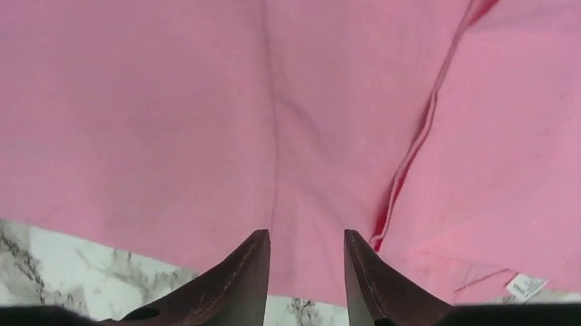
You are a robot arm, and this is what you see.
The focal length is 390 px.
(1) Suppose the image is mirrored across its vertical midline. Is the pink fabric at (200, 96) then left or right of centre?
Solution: right
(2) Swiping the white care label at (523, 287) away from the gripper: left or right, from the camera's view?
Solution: right
